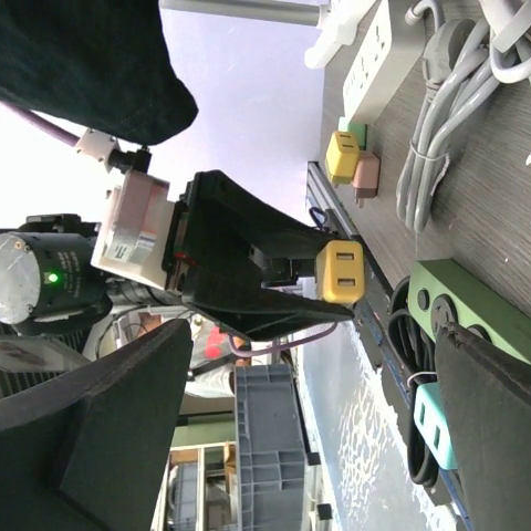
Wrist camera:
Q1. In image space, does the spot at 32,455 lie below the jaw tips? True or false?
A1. True

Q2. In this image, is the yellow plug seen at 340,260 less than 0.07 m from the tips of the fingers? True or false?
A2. False

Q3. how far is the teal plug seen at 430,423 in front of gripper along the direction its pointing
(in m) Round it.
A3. 0.01

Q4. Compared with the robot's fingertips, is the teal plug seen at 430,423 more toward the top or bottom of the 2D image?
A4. Bottom

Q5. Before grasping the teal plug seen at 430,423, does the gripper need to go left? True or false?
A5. False

